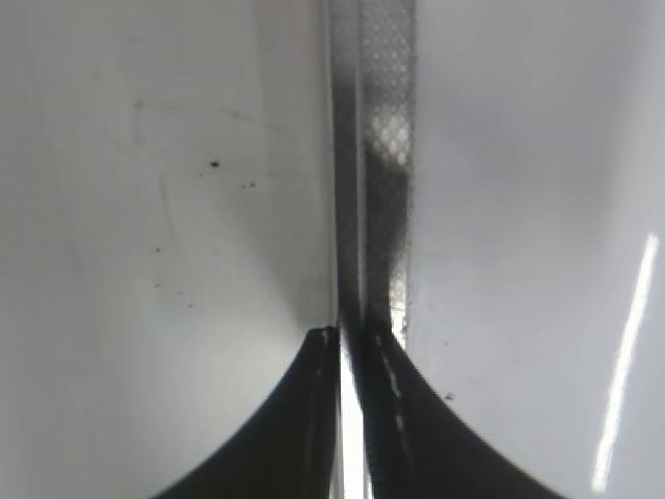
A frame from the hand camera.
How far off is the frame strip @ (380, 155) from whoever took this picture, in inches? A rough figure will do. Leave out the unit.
4
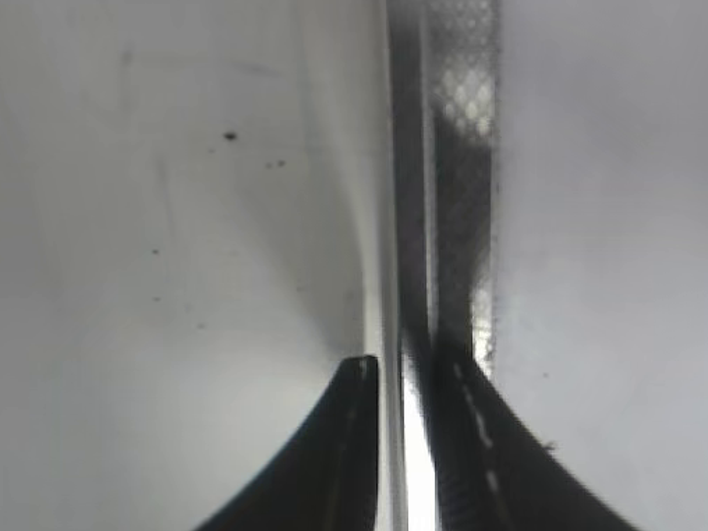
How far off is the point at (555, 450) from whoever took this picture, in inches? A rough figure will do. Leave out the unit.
5
